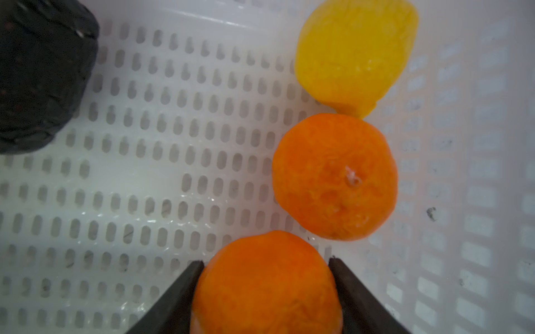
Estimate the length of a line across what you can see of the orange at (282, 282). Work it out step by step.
Actual size ≈ 5.2 cm
Endpoints: (198, 282), (334, 282)
Size in pixels = 334 − 198 = 136 px
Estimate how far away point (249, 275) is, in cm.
6.6
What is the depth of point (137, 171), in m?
0.111
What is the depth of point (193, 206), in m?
0.115
